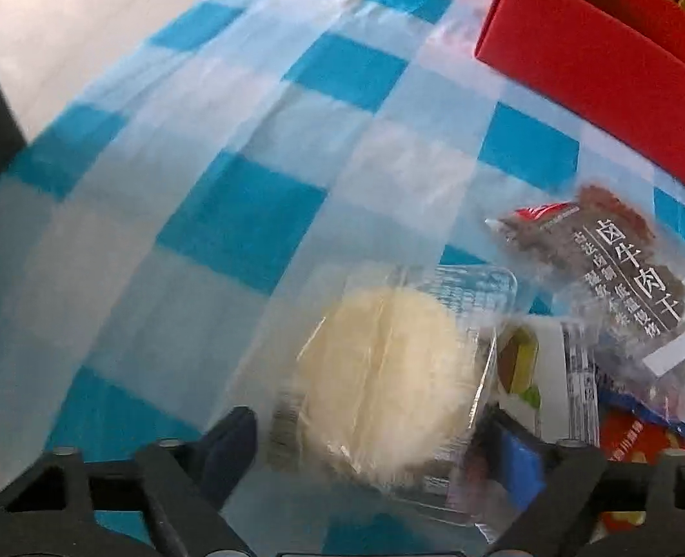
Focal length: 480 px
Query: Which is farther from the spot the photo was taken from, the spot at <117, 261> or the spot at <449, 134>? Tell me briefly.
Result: Farther: the spot at <449, 134>
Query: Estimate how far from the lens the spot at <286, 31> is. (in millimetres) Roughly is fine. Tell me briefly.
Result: About 264 millimeters from the camera.
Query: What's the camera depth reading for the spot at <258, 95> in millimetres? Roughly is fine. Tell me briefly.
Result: Roughly 235 millimeters from the viewpoint.
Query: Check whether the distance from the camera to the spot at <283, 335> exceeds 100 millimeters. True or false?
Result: True
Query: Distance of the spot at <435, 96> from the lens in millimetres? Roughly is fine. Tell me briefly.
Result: Roughly 251 millimeters.
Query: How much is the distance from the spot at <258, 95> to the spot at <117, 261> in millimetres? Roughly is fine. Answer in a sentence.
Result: My estimate is 111 millimeters.
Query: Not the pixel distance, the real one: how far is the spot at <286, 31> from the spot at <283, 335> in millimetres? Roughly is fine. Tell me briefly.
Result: Around 190 millimeters, point to point.
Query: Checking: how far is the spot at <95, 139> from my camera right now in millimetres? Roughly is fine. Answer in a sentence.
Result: It's roughly 214 millimeters from the lens.
